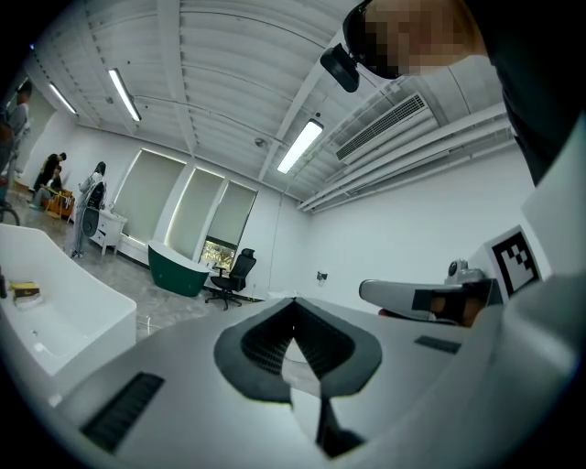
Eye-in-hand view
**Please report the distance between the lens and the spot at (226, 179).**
about 115.4 in

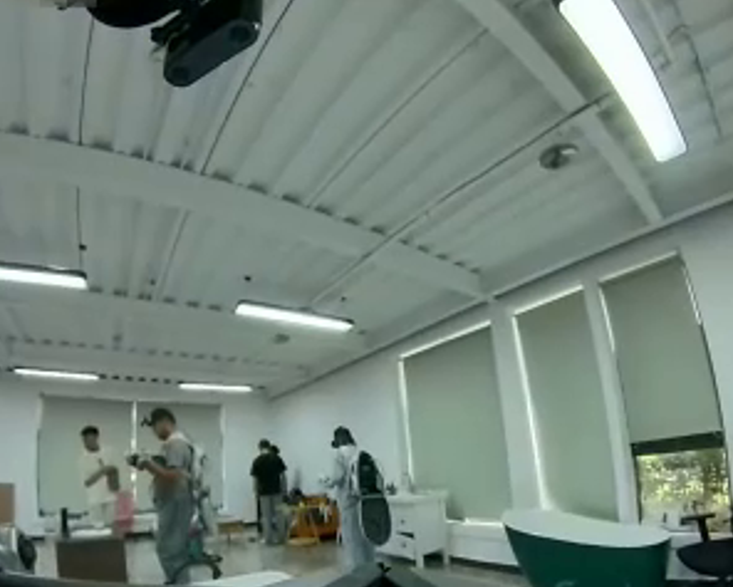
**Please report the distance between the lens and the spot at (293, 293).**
about 145.9 in

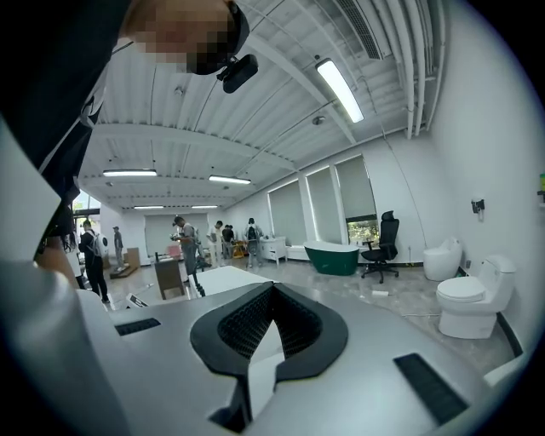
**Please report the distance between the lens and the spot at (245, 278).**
about 61.7 in

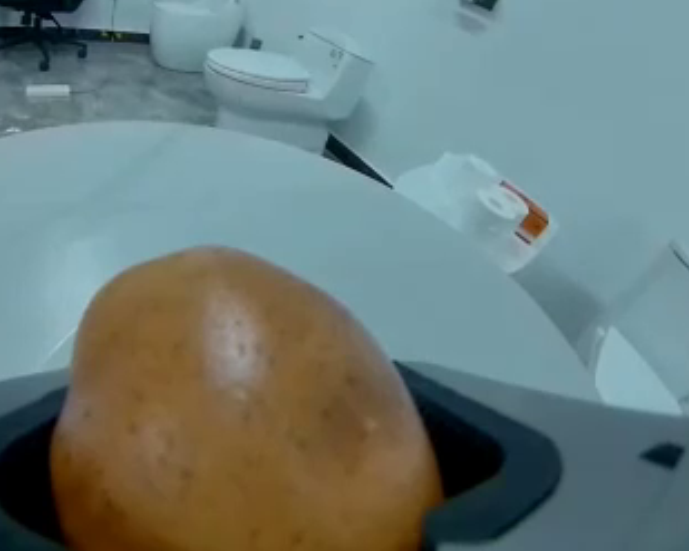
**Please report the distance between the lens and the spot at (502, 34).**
about 44.5 in

